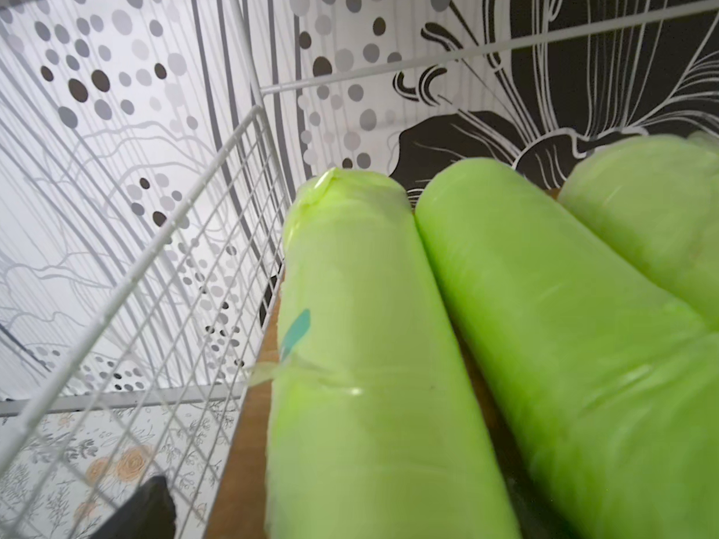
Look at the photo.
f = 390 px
I want to know the distance between the gripper fingertips and the green roll near 716,471. Answer in centimeters.

7.3 cm

